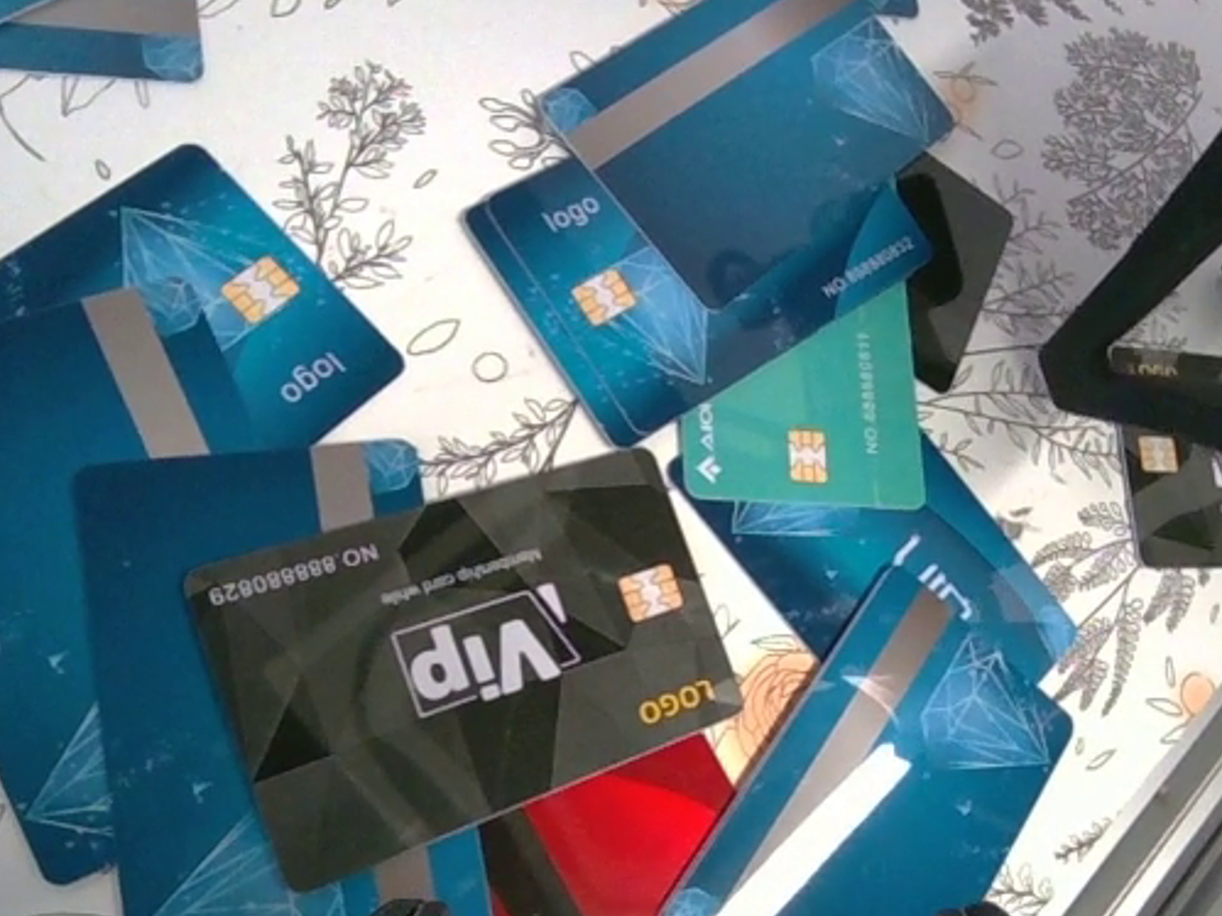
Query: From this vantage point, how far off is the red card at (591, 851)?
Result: 18.5 centimetres
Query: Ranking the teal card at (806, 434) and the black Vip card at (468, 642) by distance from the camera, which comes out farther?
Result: the teal card
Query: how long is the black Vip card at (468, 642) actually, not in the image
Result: 8.4 centimetres
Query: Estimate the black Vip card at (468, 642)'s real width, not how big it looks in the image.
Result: 5.3 centimetres
